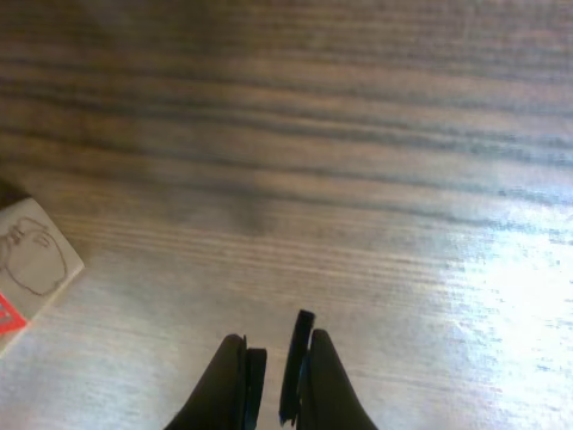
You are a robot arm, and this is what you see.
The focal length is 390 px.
closer one? point <338, 122> / point <336, 320>
Point <338, 122>
Does the camera see point <264, 36> from a shorter distance than point <188, 312>? Reply YES or NO.
YES
camera to point <145, 220> distance pls
12.2 cm
Estimate the camera's range to point <191, 222>.
12.0 cm
From this vantage point, how far off is point <393, 308>?
12.6 cm
